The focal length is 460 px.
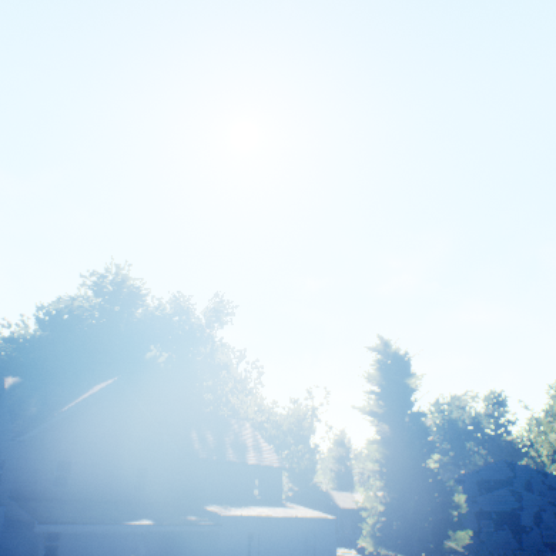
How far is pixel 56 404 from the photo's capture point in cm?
2765

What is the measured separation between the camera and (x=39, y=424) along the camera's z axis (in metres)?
23.6

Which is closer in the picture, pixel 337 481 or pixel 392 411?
pixel 392 411

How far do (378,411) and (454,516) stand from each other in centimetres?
787

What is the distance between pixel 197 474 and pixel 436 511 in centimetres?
1575

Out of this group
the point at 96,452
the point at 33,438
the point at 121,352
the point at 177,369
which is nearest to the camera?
the point at 33,438

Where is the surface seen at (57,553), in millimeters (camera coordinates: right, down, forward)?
(-11792, 14899, 22322)

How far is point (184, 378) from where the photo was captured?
1546 inches

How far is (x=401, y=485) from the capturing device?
30.9 m

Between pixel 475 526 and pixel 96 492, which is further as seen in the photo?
pixel 475 526

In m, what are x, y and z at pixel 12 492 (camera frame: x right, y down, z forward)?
(-13.88, 11.34, 21.79)

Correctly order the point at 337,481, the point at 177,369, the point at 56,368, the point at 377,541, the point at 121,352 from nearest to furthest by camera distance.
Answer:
the point at 377,541 < the point at 56,368 < the point at 177,369 < the point at 121,352 < the point at 337,481

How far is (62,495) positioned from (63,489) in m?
0.30

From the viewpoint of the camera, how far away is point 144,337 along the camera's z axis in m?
47.7

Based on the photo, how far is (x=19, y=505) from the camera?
66.1 ft

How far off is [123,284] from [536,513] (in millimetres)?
47102

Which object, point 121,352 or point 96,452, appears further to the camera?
point 121,352

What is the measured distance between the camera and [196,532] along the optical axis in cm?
2549

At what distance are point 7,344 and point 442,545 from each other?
38.1m

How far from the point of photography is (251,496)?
32.6m

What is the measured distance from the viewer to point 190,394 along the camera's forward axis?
4608cm

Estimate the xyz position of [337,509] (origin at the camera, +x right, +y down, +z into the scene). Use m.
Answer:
(7.52, 30.86, 58.59)

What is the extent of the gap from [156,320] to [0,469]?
2793cm
